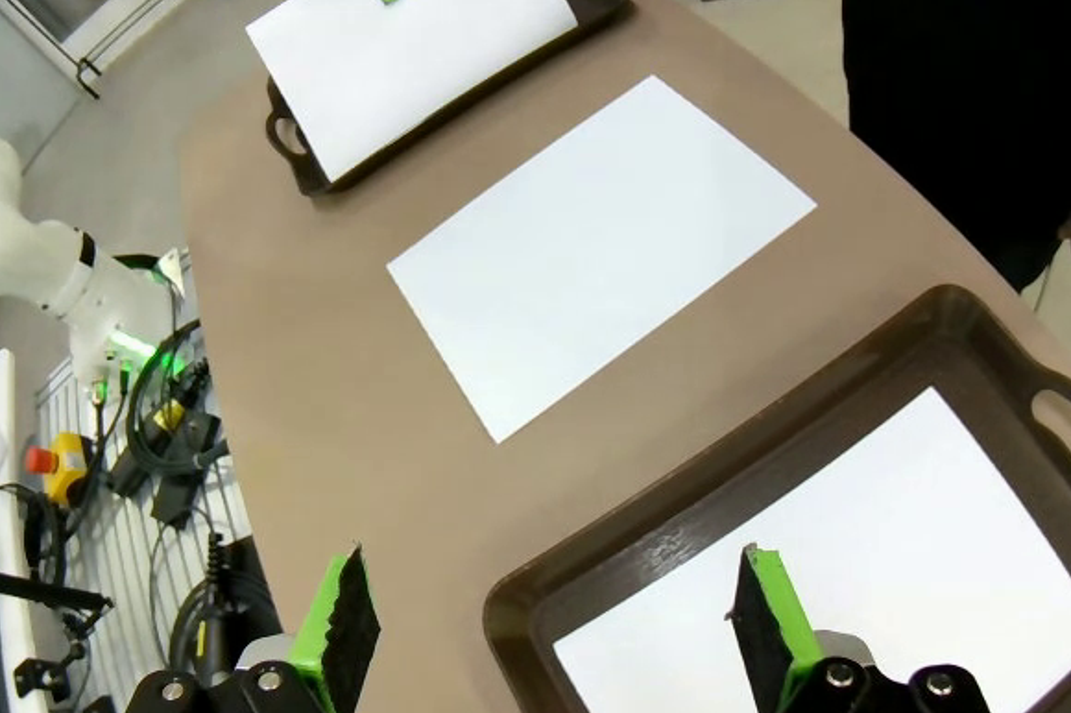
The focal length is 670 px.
Question: The dark tray seen at (946, 344) and the paper seen at (364, 69): which is further from the camera? Answer in JSON.
Answer: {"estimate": "paper"}

Question: What would a ruler say the sheet seen at (647, 205) is, lengthwise (centimeters)? Answer in JSON.
Answer: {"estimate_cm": 30.0}

Question: What distance is the sheet seen at (647, 205) from the camera at (centimeters)? Answer in JSON.
Answer: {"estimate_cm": 52.0}

Question: What is the true 3D distance from the dark tray seen at (946, 344) to the paper seen at (364, 69) (centimeters)? Answer in JSON.
Answer: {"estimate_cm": 58.7}

